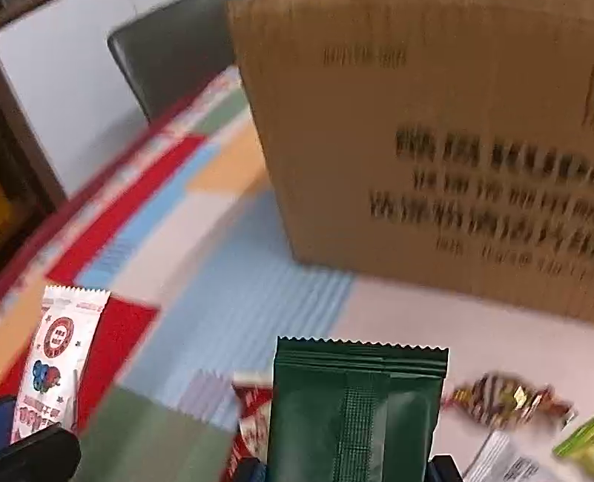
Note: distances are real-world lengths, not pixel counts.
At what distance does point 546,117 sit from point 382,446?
119mm

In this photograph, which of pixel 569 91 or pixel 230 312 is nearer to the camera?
pixel 569 91

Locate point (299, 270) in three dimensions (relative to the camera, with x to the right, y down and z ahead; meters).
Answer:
(0.002, 0.016, 0.258)

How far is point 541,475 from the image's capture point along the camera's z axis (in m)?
0.130

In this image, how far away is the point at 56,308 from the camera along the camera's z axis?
0.143 m

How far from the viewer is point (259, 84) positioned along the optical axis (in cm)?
18.4

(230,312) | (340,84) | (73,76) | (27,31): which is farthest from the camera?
(73,76)

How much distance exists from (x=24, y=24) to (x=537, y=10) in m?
0.982

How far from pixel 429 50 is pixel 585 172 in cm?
6.9

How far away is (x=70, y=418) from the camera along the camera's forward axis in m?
0.123

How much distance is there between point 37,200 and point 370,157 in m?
1.062

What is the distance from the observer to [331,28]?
15.3 centimetres

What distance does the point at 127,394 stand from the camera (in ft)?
0.719

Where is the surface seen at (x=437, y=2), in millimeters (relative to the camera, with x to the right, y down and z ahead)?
(42, -80, 129)

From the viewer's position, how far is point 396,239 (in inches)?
8.25

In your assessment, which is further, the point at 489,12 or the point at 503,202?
the point at 503,202

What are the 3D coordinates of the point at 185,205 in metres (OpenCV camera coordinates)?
(-0.085, -0.030, 0.344)

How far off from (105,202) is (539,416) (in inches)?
14.57

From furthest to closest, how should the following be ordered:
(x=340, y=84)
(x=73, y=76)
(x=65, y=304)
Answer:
(x=73, y=76) → (x=340, y=84) → (x=65, y=304)

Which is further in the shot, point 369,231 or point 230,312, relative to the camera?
point 230,312

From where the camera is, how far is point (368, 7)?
0.141m

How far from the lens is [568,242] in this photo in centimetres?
16.3

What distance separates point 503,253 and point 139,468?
0.191 meters
